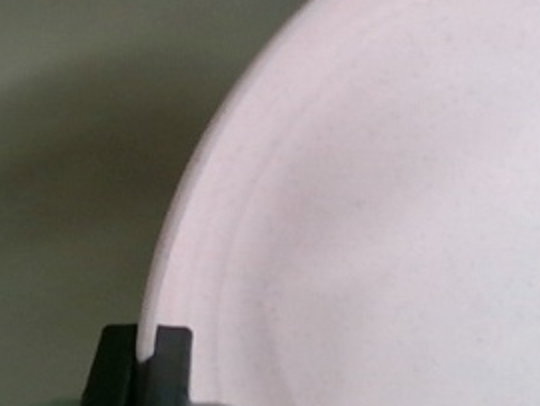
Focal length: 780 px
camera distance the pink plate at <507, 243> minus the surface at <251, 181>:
4 cm.
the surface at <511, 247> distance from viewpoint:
20 cm.
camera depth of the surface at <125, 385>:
14 cm.
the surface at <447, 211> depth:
19 cm.
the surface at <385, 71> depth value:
17 cm.
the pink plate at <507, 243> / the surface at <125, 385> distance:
11 cm.
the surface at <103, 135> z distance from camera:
26 cm.
